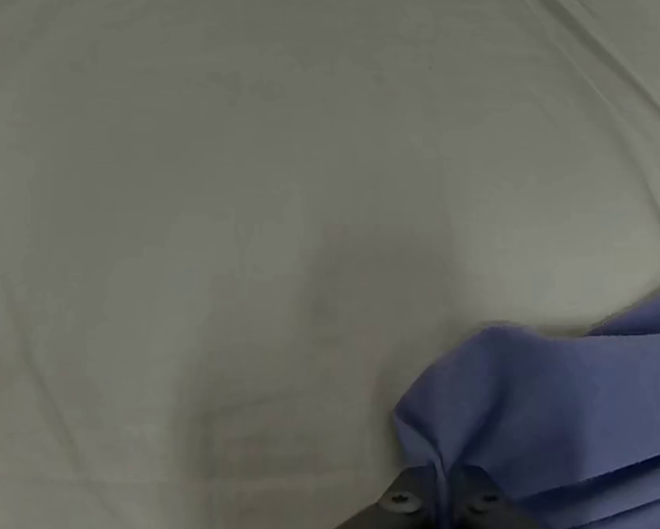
In terms of distance to the camera, between the surface at (484, 68) and the surface at (246, 526) the larger belongs to the surface at (484, 68).
The z-distance from the camera to the surface at (588, 361) is 11.2 centimetres.
The 3D distance between the surface at (471, 498) and the surface at (588, 361) comes to 5.7 centimetres.
Measured from the camera, the surface at (198, 182) is 17.8 centimetres away.
Straight-line distance, the surface at (484, 68) to the surface at (246, 526): 19.9 centimetres.
The depth gap between the surface at (471, 498) and the farther surface at (528, 122) is 7.8 centimetres.
The distance from the camera to the surface at (345, 442) is 11.7 centimetres.
